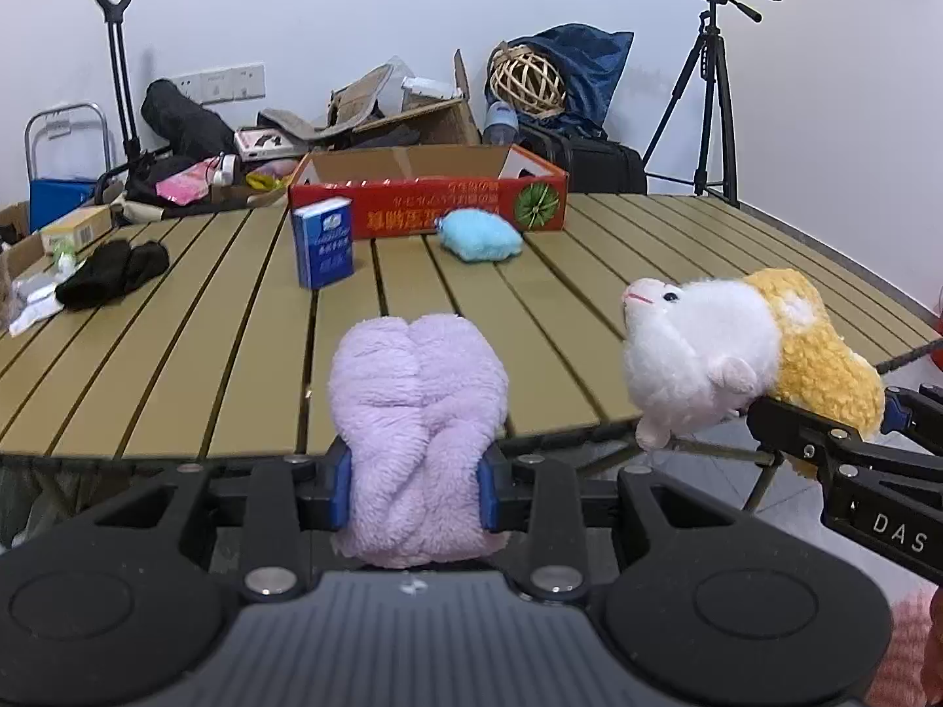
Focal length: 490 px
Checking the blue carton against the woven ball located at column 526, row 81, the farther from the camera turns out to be the woven ball.
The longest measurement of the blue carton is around 7.8 centimetres.
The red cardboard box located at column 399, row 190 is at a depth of 54.0 centimetres.
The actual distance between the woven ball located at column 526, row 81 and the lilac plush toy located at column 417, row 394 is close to 113.3 centimetres.
